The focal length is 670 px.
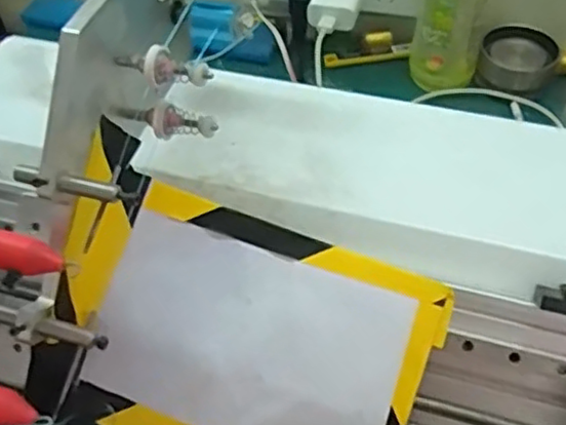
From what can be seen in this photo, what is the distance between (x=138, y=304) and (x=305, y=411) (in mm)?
118

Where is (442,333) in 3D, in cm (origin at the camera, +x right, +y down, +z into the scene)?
(8.6, 6.4, 36.7)

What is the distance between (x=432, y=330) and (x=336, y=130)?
0.502 ft

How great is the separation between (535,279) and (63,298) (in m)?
0.27

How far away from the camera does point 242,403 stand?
1.250 ft

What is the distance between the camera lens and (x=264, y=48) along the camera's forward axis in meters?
0.72

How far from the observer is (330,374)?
373 millimetres

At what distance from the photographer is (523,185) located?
424mm

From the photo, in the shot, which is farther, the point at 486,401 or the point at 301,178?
the point at 301,178

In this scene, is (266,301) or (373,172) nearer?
(266,301)

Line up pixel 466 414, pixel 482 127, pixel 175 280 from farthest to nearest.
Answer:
pixel 482 127 > pixel 175 280 > pixel 466 414

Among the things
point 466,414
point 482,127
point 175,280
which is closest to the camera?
point 466,414

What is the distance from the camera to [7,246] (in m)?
0.34

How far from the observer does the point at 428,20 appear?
63.1 cm

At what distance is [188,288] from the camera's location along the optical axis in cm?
40.0

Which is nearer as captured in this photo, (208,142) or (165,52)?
(165,52)

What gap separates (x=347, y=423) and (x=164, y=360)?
0.363 ft

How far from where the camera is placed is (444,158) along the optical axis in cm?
43.8

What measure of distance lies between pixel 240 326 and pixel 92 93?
155 millimetres

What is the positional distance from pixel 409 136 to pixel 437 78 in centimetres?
24.0

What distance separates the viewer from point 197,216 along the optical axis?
0.41 m

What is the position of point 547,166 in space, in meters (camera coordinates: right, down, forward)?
(0.168, -0.029, 0.429)

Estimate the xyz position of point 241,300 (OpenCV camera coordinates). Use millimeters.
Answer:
(-24, 49, 385)
